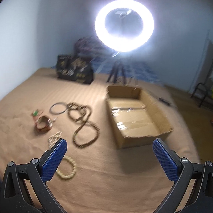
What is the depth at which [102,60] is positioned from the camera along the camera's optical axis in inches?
40.91

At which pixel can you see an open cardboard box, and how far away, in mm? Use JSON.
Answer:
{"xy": [135, 115], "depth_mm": 372}

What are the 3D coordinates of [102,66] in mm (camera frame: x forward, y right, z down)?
(885, -41, -373)

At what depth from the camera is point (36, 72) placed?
1.991 feet

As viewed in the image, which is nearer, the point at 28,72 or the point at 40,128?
the point at 40,128

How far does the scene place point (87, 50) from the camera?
110.1 cm

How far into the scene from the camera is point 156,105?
341 millimetres

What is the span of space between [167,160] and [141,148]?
21.8 cm

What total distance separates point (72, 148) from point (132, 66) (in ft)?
3.543

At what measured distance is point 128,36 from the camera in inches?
14.45

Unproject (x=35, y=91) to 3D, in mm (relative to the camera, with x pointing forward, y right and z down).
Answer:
(430, -367, -80)

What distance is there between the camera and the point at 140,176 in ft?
0.654

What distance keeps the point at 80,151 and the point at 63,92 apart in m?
0.307

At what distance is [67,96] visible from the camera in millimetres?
427

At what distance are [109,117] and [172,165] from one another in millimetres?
296

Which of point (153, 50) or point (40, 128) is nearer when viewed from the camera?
point (40, 128)

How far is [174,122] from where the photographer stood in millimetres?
371

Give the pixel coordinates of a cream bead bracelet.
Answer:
(66, 169)

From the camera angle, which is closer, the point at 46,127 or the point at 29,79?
the point at 46,127
